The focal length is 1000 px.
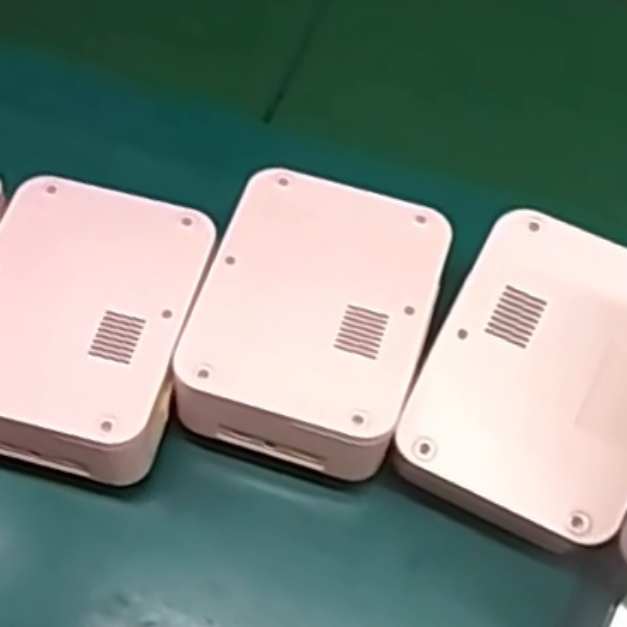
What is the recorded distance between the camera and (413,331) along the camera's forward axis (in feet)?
1.430

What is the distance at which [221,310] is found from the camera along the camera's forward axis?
43.5cm

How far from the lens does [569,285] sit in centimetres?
43.9

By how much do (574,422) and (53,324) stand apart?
225 millimetres

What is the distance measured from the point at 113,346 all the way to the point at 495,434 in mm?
166

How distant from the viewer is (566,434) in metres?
0.422

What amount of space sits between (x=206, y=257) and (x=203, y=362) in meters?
0.056

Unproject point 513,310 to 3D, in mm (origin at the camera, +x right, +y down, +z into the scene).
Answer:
(85, -1, 438)

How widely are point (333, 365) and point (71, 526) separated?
14.2cm

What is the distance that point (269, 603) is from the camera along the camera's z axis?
1.415ft

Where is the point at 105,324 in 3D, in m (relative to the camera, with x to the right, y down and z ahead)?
(-0.090, 0.005, 0.428)

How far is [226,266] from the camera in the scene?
447mm

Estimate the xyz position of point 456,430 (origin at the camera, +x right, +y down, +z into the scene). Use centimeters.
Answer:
(6.0, 5.0, 42.3)

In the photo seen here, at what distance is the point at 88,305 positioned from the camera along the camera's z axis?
0.431 meters

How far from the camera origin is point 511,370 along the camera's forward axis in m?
0.431

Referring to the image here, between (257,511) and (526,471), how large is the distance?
0.120 metres

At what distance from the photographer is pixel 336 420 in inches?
16.03
